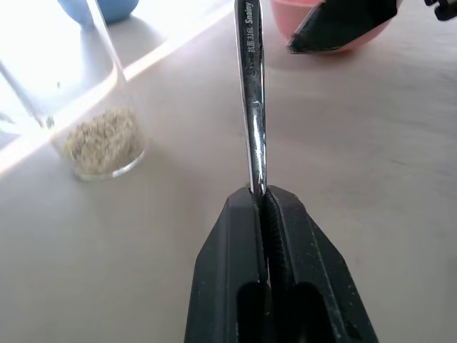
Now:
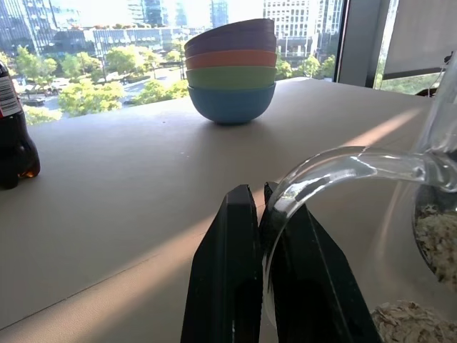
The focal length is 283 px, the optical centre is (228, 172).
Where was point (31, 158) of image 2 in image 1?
out of view
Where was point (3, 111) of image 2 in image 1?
out of view
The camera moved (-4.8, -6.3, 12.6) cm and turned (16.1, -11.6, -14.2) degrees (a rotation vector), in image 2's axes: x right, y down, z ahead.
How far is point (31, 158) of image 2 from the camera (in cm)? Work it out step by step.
Match in image 1: out of view, so can't triangulate
Depth ≈ 23.7 cm
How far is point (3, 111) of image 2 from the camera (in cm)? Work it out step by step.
Match in image 1: out of view, so can't triangulate
Depth ≈ 21.6 cm
